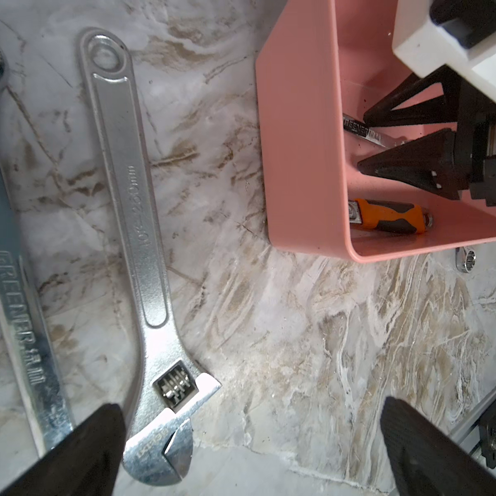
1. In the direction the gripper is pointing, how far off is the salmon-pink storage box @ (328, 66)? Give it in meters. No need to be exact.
0.09 meters
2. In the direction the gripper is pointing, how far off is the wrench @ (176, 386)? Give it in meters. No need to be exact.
0.05 meters
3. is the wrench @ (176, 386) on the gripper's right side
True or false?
false
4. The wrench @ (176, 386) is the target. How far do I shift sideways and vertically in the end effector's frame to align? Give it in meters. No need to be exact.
left by 0.05 meters, then down by 0.05 meters
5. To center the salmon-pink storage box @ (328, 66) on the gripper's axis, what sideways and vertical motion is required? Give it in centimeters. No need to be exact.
right by 4 centimeters, then up by 10 centimeters
